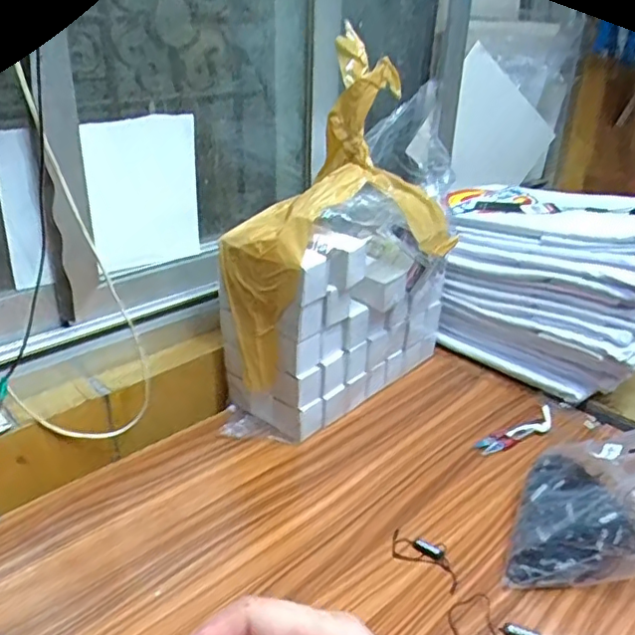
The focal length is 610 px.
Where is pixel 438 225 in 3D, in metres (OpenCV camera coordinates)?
(0.140, -0.106, 0.710)

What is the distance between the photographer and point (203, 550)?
1.821 ft

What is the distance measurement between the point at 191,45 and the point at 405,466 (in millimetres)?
639

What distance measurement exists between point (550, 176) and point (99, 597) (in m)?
1.233

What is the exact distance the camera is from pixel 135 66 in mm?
807

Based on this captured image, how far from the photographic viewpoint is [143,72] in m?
0.815

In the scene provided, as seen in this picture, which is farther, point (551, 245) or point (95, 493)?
point (551, 245)

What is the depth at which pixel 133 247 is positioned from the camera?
2.479ft

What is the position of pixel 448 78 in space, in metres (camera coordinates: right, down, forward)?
(0.214, -0.392, 1.005)

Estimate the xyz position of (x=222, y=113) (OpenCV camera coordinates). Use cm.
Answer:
(-14.0, -30.0, 90.7)

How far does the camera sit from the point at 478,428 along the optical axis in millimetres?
735

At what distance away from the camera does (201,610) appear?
50.0 centimetres

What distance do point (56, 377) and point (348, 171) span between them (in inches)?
15.23

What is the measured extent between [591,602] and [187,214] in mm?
582

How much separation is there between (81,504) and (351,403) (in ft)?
1.044

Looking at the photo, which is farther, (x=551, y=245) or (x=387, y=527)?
(x=551, y=245)

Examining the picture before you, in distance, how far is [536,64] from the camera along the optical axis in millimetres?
1053

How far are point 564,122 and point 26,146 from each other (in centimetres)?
102.0

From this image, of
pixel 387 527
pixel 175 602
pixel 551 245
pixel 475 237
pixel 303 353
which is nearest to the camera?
pixel 175 602

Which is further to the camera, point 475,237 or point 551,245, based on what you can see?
point 475,237

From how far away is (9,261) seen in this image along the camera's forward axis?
24.67 inches

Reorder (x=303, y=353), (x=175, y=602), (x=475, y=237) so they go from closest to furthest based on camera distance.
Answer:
(x=175, y=602) < (x=303, y=353) < (x=475, y=237)

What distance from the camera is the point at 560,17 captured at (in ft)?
3.673
